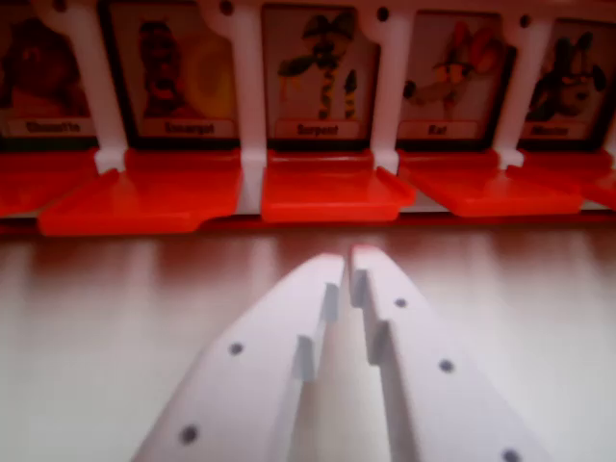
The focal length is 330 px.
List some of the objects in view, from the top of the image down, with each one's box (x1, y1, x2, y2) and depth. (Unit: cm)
1. illustrated animal card: [110, 2, 238, 139]; 7.4 cm
2. illustrated animal card: [0, 4, 95, 139]; 7.4 cm
3. illustrated animal card: [263, 6, 378, 141]; 7.5 cm
4. illustrated animal card: [398, 13, 506, 140]; 7.7 cm
5. illustrated animal card: [522, 20, 616, 140]; 8.4 cm

